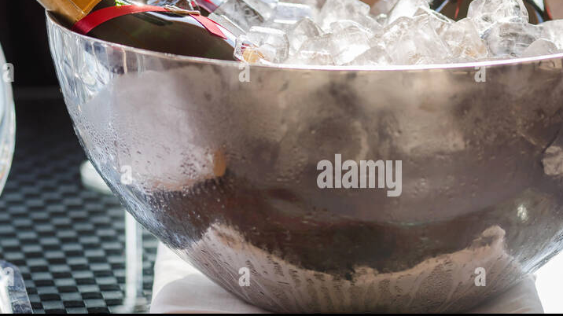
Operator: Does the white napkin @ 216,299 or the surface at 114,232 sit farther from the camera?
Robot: surface at 114,232
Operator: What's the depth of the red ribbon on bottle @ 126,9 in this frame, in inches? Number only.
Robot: 38.2
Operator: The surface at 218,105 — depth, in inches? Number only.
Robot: 32.2
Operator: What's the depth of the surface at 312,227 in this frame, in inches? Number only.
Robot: 32.7
